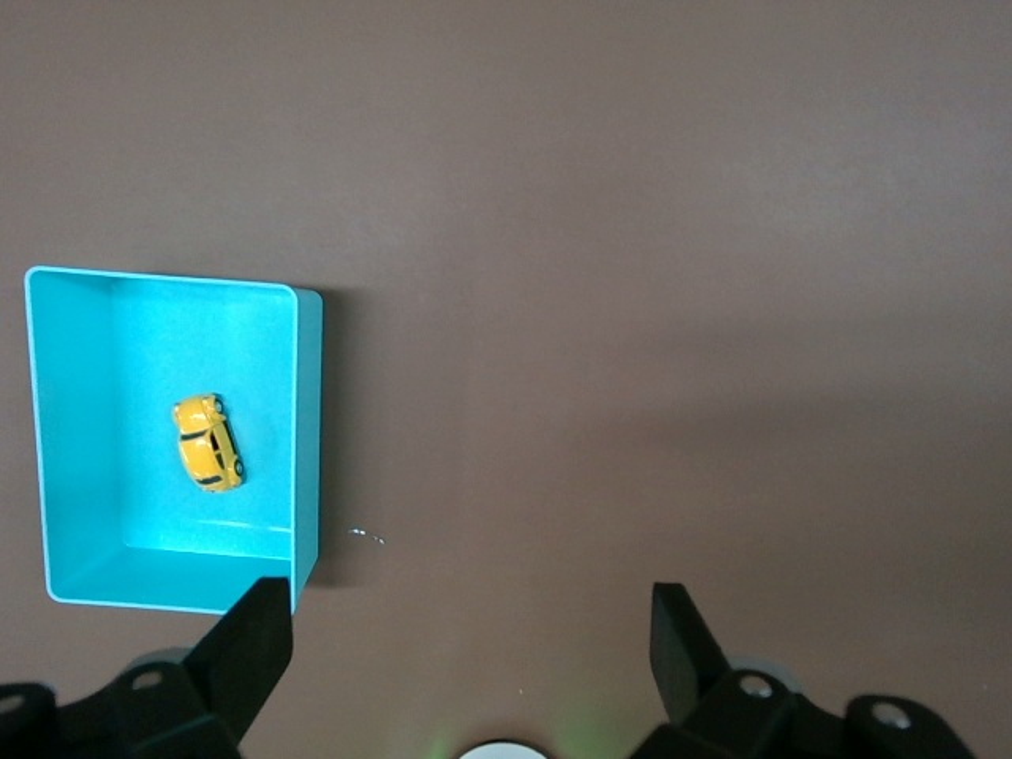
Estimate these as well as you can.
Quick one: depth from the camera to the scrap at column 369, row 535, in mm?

682

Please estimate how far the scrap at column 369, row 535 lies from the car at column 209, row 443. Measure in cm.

19.5

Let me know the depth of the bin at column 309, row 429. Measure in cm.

61.6

